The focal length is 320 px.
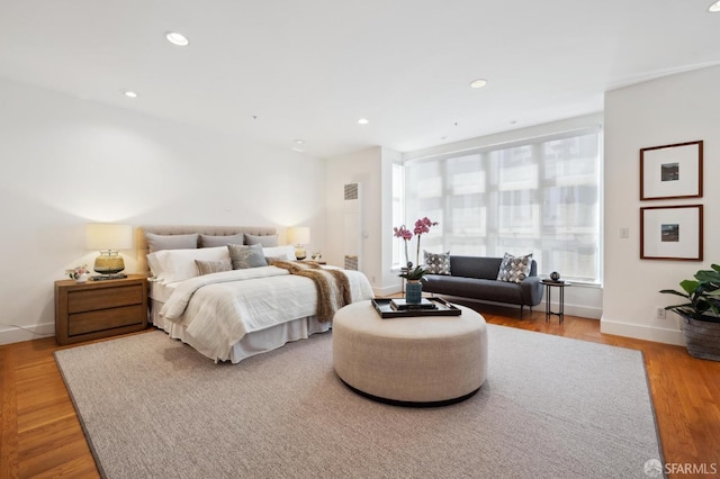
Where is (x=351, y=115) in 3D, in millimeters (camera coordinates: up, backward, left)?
(1616, -4211, 110)

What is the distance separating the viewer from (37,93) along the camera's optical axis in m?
3.43

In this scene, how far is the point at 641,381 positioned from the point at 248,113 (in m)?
4.73

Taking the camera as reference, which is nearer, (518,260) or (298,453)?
(298,453)

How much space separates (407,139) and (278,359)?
401 centimetres

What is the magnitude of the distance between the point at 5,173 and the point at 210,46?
8.46ft

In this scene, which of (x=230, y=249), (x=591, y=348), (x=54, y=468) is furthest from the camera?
(x=230, y=249)

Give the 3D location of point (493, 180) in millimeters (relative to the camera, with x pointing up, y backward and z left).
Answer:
(949, -5207, -2143)

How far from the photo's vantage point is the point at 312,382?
239 centimetres

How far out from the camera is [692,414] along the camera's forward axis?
1989mm

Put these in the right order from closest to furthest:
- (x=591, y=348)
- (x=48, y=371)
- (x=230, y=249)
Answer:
(x=48, y=371) → (x=591, y=348) → (x=230, y=249)

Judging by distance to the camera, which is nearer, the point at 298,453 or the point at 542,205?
the point at 298,453

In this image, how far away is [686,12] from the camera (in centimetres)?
228

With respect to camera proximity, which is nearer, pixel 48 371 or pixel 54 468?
pixel 54 468

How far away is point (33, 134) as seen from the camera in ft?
11.2

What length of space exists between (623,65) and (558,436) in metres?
3.26

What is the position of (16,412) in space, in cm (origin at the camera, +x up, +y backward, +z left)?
(-109, -204, 216)

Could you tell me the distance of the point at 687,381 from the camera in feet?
7.95

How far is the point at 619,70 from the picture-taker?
3090mm

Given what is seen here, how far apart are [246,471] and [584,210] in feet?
15.8

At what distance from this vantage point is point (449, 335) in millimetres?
2080

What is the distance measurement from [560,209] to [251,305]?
4278mm

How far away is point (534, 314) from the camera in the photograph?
4.52 m
